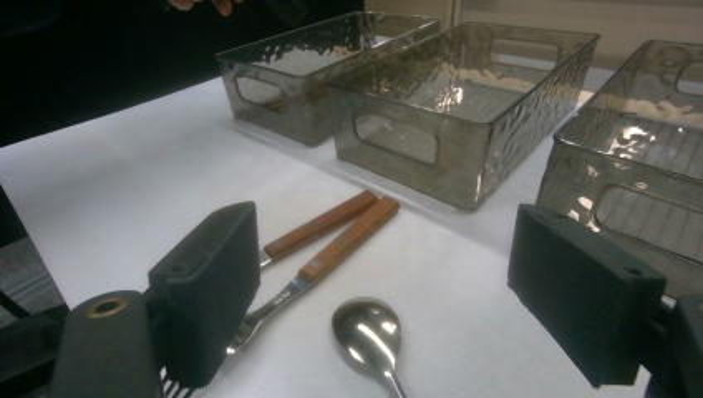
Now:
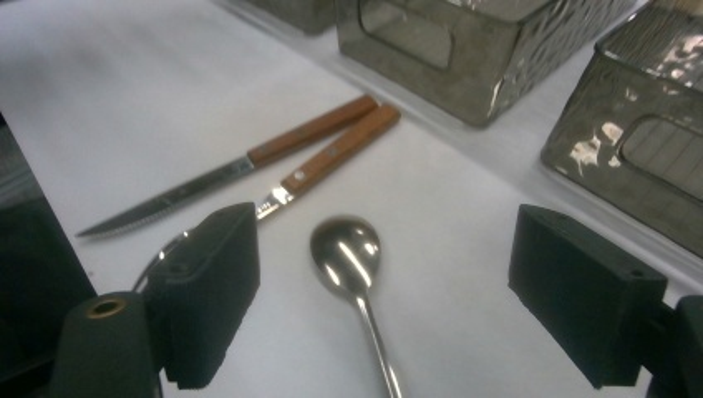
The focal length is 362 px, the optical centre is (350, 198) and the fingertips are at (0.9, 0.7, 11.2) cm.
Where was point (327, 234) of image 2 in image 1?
[346, 316]
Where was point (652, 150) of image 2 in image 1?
[622, 217]
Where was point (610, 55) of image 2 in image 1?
[568, 142]
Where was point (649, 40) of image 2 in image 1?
[594, 131]
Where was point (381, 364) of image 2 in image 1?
out of view
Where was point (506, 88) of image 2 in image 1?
[487, 176]
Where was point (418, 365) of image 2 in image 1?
out of view
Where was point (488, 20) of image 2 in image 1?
[464, 123]
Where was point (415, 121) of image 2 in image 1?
[412, 210]
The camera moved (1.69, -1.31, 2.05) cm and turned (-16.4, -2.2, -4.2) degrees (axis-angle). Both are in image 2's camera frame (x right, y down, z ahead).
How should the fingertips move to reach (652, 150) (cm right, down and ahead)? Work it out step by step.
In image 1: (622, 217)
Lens distortion: small, but the point shifts too little to triangulate reliably
Depth ≈ 22.1 cm
Right of the camera ≈ 18.6 cm
Down from the camera ≈ -3.0 cm
Offset = (right, down, depth) − fingertips = (18.6, -3.0, 22.1) − (0.9, 0.7, 11.2) = (17.7, -3.7, 10.9) cm
Between the fingers? no
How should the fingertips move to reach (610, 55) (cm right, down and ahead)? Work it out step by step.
In image 1: (568, 142)
Lens distortion: small, but the point shifts too little to triangulate reliably
Depth ≈ 16.1 cm
Right of the camera ≈ 11.7 cm
Down from the camera ≈ -6.5 cm
Offset = (right, down, depth) − fingertips = (11.7, -6.5, 16.1) − (0.9, 0.7, 11.2) = (10.8, -7.2, 4.9) cm
Between the fingers? no
